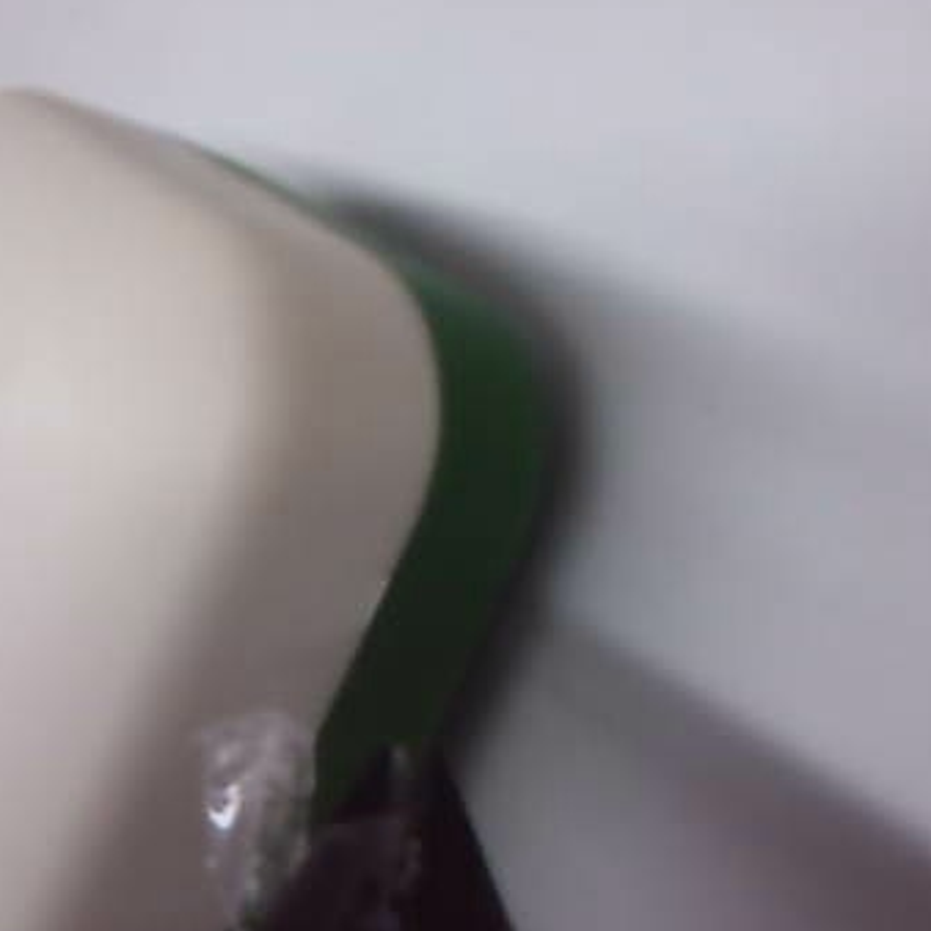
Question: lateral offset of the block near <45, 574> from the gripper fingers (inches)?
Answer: left 1.3 inches

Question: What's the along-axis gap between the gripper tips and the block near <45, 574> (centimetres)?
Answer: 1.6 centimetres

